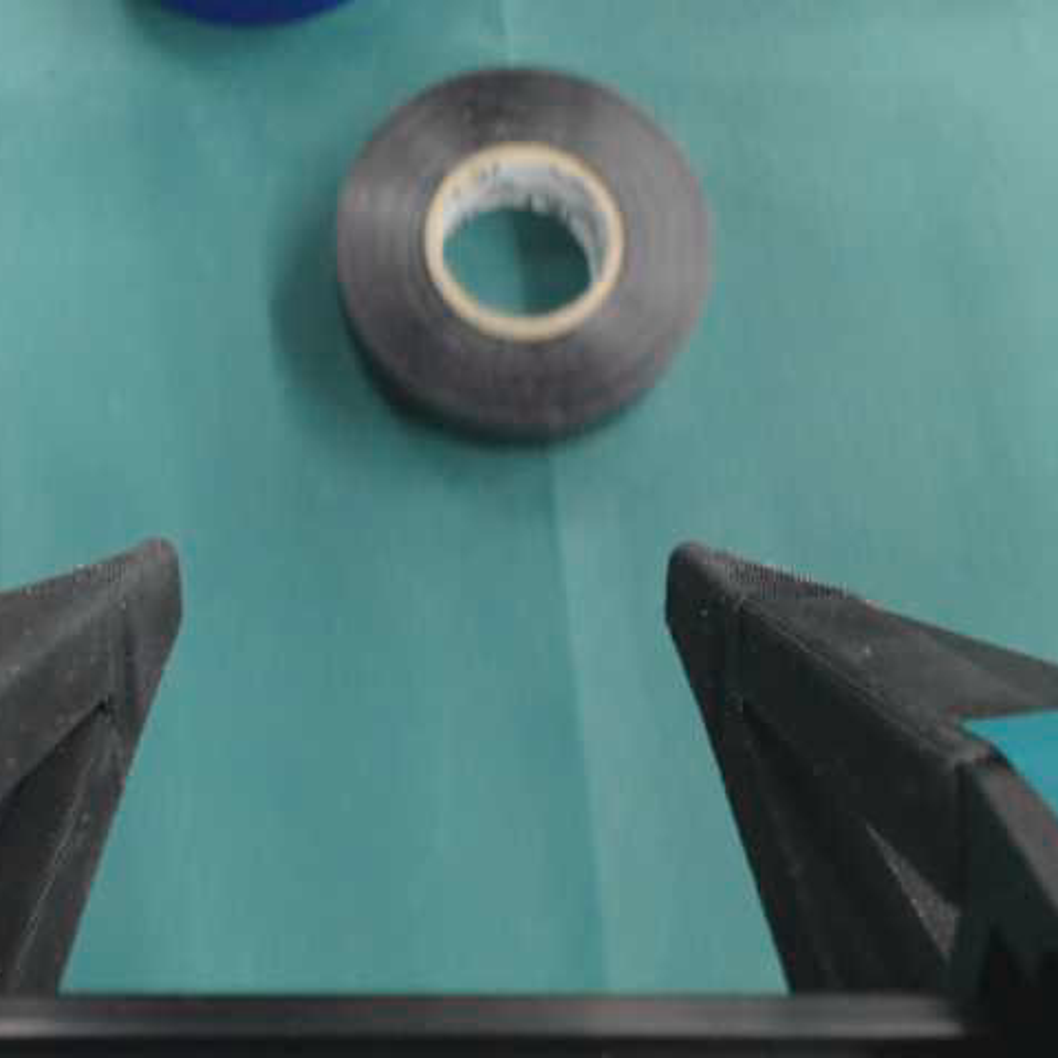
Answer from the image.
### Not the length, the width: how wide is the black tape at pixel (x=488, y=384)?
Roughly 6.9 centimetres.

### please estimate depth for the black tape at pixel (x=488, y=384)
The depth is 25.6 centimetres.

